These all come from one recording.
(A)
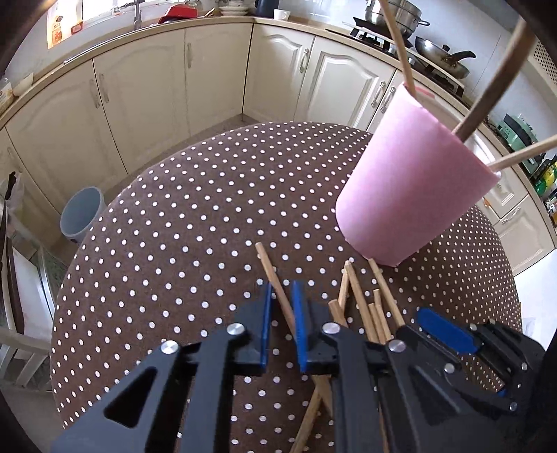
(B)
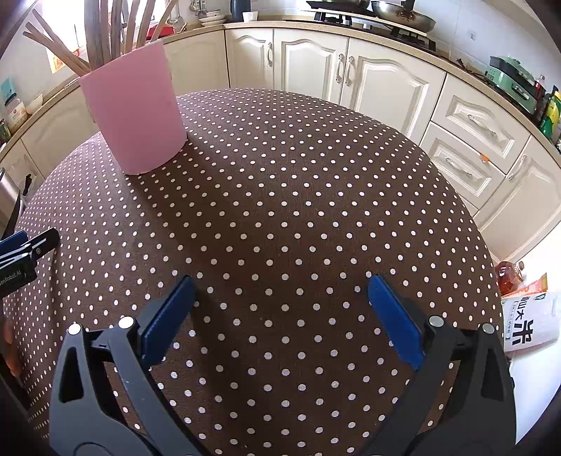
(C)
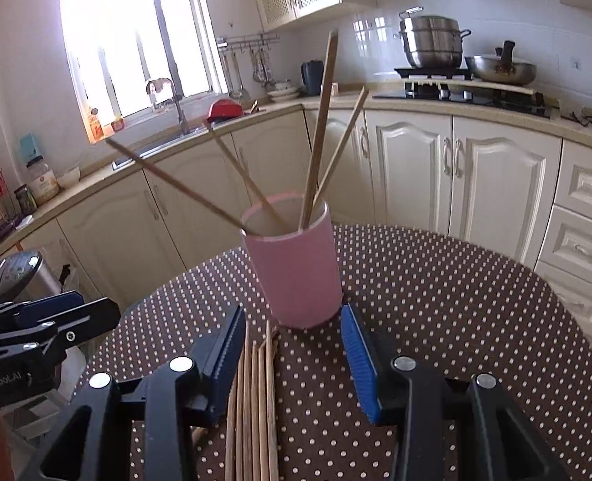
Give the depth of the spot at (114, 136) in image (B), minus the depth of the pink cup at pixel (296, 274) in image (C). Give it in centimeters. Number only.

-11.1

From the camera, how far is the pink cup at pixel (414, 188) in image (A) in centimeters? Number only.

9.7

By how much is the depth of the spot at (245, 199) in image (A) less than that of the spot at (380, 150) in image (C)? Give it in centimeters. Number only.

98.9

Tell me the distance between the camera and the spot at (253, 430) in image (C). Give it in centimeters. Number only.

18.2

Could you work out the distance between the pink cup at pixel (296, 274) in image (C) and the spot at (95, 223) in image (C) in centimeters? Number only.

107.5

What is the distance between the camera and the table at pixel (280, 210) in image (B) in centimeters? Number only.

14.0

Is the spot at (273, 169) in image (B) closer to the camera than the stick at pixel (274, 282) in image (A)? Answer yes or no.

no

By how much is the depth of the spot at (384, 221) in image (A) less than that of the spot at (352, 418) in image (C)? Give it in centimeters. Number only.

6.2

